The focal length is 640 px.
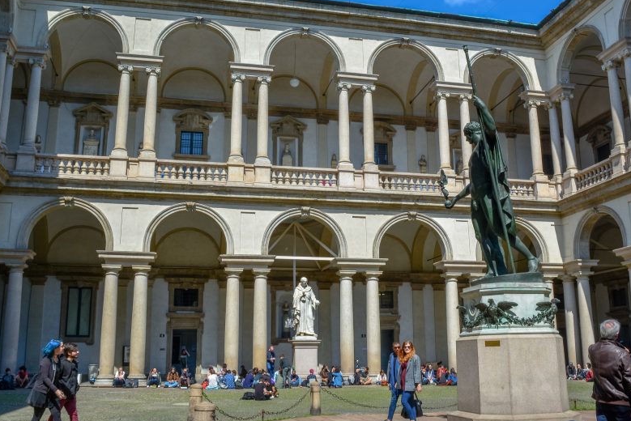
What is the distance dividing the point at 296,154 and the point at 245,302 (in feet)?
21.8

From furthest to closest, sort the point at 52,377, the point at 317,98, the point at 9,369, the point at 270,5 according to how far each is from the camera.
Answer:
the point at 317,98 > the point at 270,5 > the point at 9,369 > the point at 52,377

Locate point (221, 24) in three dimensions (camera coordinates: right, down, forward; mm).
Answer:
(-3436, -6809, 23591)

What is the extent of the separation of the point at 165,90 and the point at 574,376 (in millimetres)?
19635

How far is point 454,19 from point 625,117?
8437 mm

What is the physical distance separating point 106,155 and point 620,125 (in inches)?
738

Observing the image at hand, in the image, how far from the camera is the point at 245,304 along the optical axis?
85.4 feet

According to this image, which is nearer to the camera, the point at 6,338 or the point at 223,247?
the point at 6,338

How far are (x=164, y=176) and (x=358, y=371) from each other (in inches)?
374

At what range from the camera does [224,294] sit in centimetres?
2657

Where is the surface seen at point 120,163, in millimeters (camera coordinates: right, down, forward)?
(-6583, -1575, 21863)

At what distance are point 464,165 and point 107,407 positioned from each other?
1568 centimetres

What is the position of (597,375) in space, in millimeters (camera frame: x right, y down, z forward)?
(2531, 1479, 5744)

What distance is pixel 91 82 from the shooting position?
87.9ft

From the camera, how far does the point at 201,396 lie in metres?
10.9

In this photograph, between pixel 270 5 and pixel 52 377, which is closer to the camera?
pixel 52 377

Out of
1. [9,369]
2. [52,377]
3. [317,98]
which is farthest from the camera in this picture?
[317,98]

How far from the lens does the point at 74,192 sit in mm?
21400

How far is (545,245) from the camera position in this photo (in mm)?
24429

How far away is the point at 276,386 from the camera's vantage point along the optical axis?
2024cm

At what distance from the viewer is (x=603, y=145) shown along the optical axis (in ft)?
93.0

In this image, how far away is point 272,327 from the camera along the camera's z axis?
26496mm

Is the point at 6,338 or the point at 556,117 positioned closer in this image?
the point at 6,338
